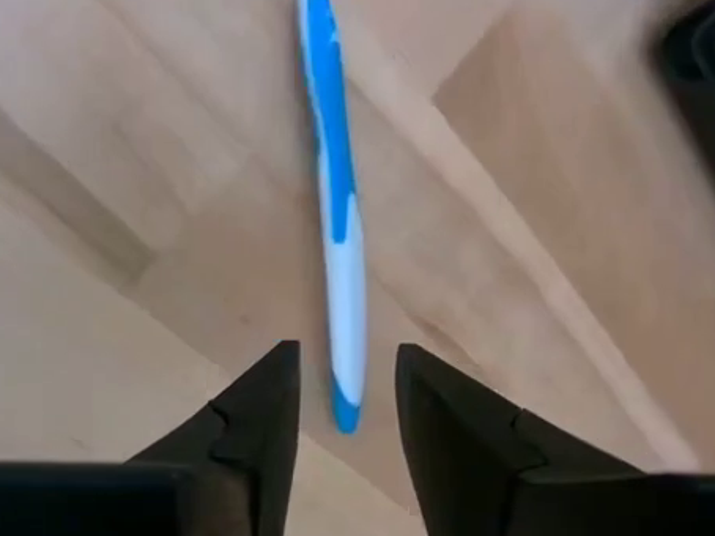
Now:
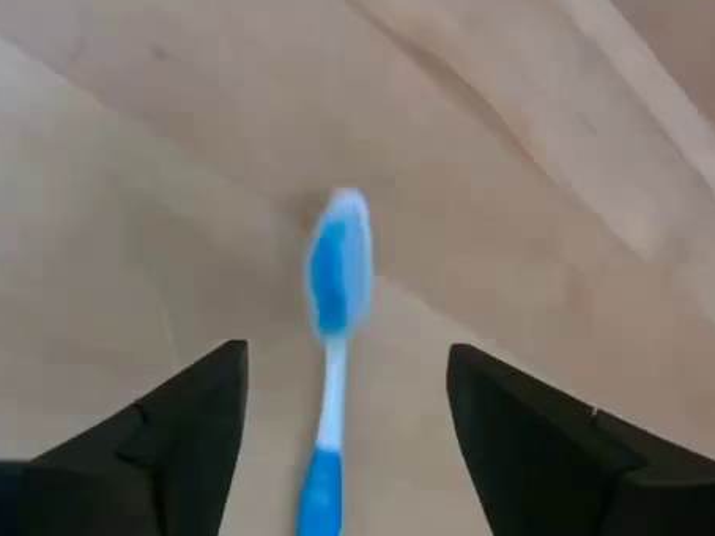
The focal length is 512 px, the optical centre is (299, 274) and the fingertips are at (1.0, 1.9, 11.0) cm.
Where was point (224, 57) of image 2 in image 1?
[289, 324]
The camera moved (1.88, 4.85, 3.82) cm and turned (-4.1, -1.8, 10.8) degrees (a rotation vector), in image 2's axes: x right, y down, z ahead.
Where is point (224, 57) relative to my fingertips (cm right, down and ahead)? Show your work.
Same point in image 1: (289, 324)
Lens distortion: small
Corrected for the turn = (289, 324) rotated by (4.1, 1.8, -10.8) degrees = (311, 287)
Parallax in y = 287 - 57 = 230 px
Pixels from centre = 287 - 274 = 13 px
Depth = (focal length * move down - pixels from centre * move ahead) / parallax = (512 * 4.85 - 13 * 3.82) / 230 = (2483.2 - 49.66) / 230 = 2433.54 / 230 = 10.6 cm
Right of the camera = (x - centre x) * depth / focal length = (224 - 299) * 10.6 / 512 = -1.6 cm
Down from the camera = (y - centre y) * depth / focal length = (57 - 274) * 10.6 / 512 = -4.5 cm
Offset = (right, down, depth) - fingertips = (-1.6, -4.5, 10.6) - (1.0, 1.9, 11.0) = (-2.6, -6.4, -0.4) cm
Would closing now pinch that exact spot? no
